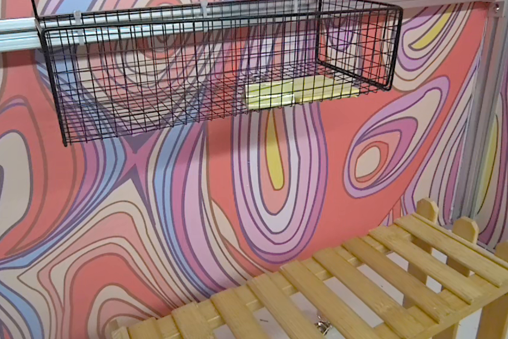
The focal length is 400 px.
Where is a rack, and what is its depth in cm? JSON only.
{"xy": [147, 68], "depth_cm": 53.5}
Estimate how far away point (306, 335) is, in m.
0.261
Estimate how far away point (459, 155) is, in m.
0.858
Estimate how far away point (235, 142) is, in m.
0.631
